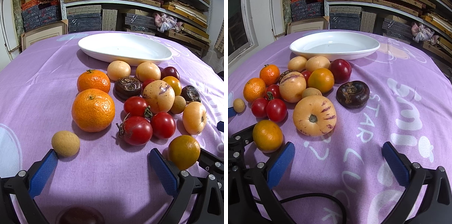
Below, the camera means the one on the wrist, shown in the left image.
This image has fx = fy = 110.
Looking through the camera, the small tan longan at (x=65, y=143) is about 3.7 inches away.
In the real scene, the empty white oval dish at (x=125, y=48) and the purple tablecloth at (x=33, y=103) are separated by 11.5 inches, point to point.
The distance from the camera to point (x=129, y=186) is 3.7 inches.
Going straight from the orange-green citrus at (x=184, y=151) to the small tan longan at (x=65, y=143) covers 4.4 inches.
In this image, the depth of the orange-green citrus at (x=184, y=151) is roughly 3.4 inches.
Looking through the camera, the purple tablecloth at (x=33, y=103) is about 6.2 inches away.
